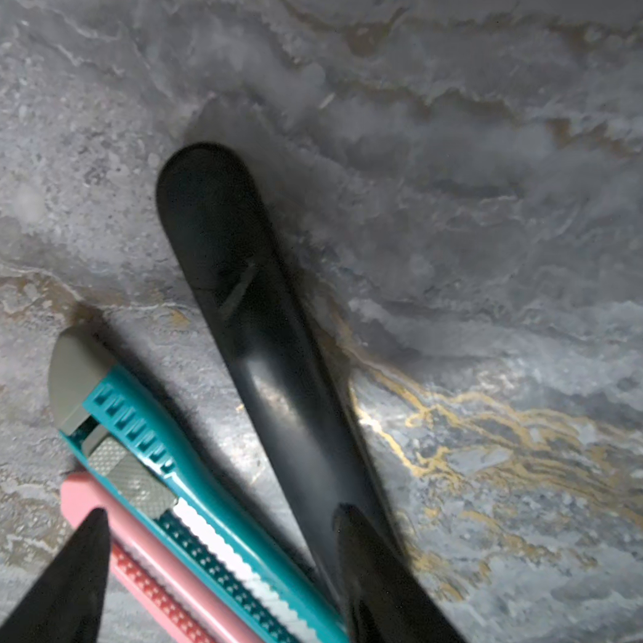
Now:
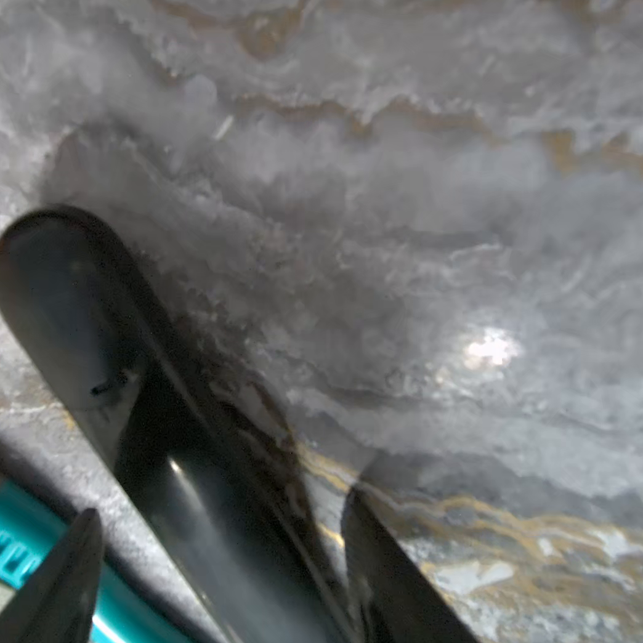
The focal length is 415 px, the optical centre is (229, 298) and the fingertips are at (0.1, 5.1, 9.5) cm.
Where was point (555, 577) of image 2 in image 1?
[541, 461]
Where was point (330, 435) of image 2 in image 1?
[378, 337]
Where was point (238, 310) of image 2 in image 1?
[320, 235]
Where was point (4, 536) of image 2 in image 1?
[119, 399]
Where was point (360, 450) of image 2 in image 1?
[399, 351]
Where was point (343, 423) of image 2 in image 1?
[389, 328]
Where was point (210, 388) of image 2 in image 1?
[296, 292]
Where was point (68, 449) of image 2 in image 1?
[170, 341]
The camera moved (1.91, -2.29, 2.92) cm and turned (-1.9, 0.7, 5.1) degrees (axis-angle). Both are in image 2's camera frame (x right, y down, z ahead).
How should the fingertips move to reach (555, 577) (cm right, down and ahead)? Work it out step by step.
In image 1: (541, 461)
Lens distortion: small
With the camera's turn undone = (541, 461) rotated by (1.9, -0.7, -5.1) degrees = (542, 417)
Shift in y = 417 - 577 = -160 px
Pixels from centre = 417 - 298 = 119 px
Depth = (focal length * move down - pixels from centre * move ahead) / shift = (415 * (-2.29) - 119 * 2.92) / (-160) = (-950.35 - 347.48) / (-160) = -1297.83 / (-160) = 8.1 cm
Right of the camera: about 6.4 cm
Down from the camera: about 5.1 cm
From the fingertips = (right, down, depth) - fingertips = (6.4, 5.1, 8.1) - (0.1, 5.1, 9.5) = (6.3, 0.0, -1.4) cm
Between the fingers? no
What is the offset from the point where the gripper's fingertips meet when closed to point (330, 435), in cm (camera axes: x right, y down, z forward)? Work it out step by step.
In image 1: (378, 337)
Lens distortion: small
With the camera's turn undone = (378, 337) rotated by (1.9, -0.7, -5.1) degrees = (374, 310)
Shift in y = 310 - 435 = -125 px
Pixels from centre = 310 - 298 = 12 px
Depth = (focal length * move down - pixels from centre * move ahead) / shift = (415 * (-2.29) - 12 * 2.92) / (-125) = (-950.35 - 35.04) / (-125) = -985.39 / (-125) = 7.9 cm
Right of the camera: about 1.9 cm
Down from the camera: about 2.4 cm
From the fingertips = (right, down, depth) - fingertips = (1.9, 2.4, 7.9) - (0.1, 5.1, 9.5) = (1.8, -2.7, -1.6) cm
Between the fingers? no
